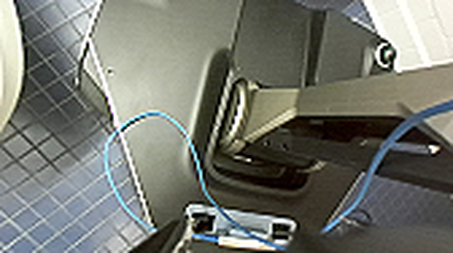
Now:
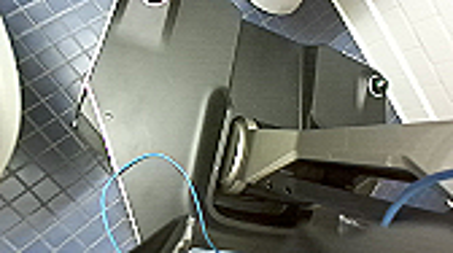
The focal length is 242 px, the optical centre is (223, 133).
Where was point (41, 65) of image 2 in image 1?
[42, 23]
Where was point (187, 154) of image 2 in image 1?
[187, 114]
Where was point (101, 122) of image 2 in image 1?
[103, 80]
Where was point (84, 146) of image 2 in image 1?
[87, 108]
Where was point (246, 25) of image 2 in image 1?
out of view
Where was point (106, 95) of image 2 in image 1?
[108, 52]
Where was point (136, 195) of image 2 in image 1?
[138, 151]
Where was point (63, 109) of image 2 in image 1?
[66, 69]
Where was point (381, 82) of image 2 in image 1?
[389, 51]
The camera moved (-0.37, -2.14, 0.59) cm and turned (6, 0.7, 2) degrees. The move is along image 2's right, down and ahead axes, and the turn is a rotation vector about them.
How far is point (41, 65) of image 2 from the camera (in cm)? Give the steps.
Match in image 1: (42, 23)
Lens distortion: small
With the camera's turn undone = (42, 23) rotated by (-6, -0.7, -2) degrees = (41, 58)
Shift in y = 58 - 65 = -7 px, too small to triangulate
Depth: about 61.4 cm
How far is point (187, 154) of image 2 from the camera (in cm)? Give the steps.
Match in image 1: (187, 114)
Lens distortion: small
With the camera's turn undone = (187, 114) rotated by (-6, -0.7, -2) degrees = (184, 141)
Shift in y = 141 - 154 = -13 px
Pixels from centre = 141 - 133 = 8 px
Depth = (focal length * move down - pixels from centre * move ahead) / shift = (242 * (-2.14) - 8 * 0.59) / (-13) = (-517.88 - 4.72) / (-13) = -522.6 / (-13) = 40.2 cm
